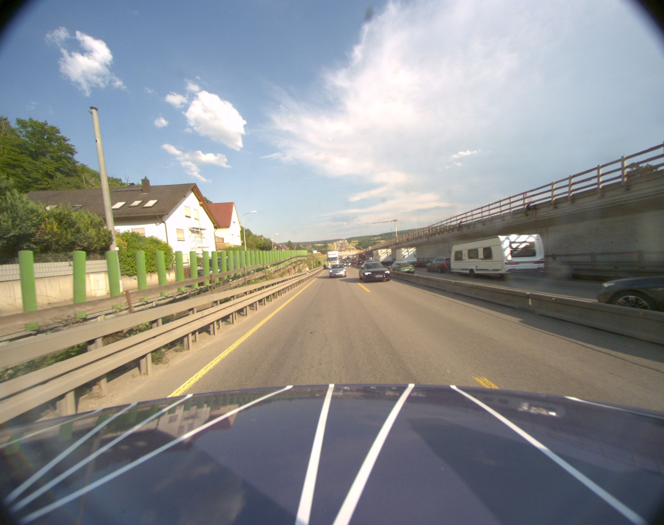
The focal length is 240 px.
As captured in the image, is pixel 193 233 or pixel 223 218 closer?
pixel 193 233

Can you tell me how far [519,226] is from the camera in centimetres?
1943

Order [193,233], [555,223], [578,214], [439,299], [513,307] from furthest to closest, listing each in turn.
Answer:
[193,233], [555,223], [578,214], [439,299], [513,307]

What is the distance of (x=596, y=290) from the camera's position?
1001cm

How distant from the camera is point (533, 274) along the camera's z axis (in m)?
13.3

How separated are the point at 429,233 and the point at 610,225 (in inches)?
923

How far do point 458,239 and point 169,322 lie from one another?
32.2m

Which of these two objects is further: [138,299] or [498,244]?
[498,244]

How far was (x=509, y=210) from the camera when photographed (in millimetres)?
19924

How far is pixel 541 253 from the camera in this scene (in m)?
12.7

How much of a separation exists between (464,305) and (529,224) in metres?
15.4

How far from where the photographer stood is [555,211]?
52.3 ft

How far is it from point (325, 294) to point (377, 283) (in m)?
5.72

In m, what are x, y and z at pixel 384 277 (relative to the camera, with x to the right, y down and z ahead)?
(3.89, 1.15, 17.70)

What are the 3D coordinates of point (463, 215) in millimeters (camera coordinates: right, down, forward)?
(14908, -5323, 26771)

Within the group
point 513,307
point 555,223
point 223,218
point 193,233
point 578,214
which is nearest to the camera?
point 513,307

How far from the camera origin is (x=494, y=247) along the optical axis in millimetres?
13761

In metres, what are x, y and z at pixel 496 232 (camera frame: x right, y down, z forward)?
(15.72, -2.82, 22.56)

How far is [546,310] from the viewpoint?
5.65 m

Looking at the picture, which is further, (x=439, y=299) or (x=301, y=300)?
(x=301, y=300)

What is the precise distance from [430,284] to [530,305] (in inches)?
246

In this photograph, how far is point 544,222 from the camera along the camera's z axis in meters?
17.1

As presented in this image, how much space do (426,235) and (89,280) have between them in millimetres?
38148
